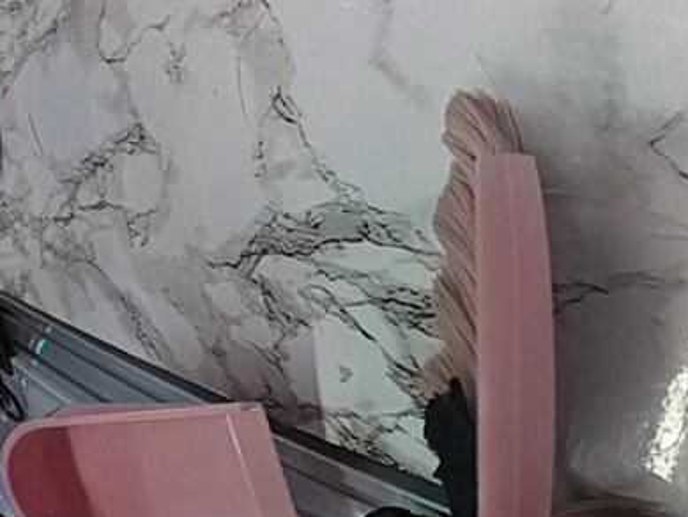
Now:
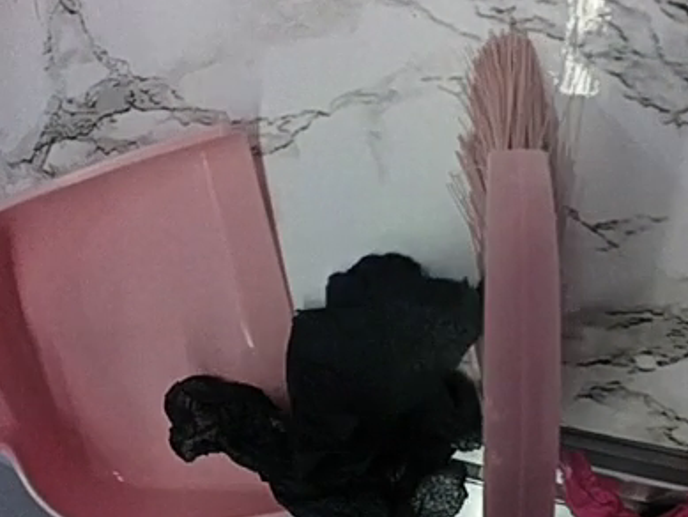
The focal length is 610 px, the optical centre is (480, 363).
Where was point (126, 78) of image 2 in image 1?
[358, 207]
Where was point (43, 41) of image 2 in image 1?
[252, 145]
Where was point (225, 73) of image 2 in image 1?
hidden
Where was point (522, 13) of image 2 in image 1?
out of view
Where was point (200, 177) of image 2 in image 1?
moved
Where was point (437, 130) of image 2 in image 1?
out of view
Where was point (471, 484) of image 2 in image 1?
out of view
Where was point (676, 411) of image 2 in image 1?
out of view
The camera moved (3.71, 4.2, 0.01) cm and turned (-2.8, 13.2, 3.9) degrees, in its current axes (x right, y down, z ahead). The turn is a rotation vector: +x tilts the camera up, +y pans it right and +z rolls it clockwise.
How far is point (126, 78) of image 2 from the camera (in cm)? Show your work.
Same point in image 1: (358, 207)
Lens distortion: too large to triangulate
Estimated depth ≈ 16.3 cm
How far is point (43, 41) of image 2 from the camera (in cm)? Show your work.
Same point in image 1: (252, 145)
Lens distortion: too large to triangulate
Estimated depth ≈ 16.1 cm
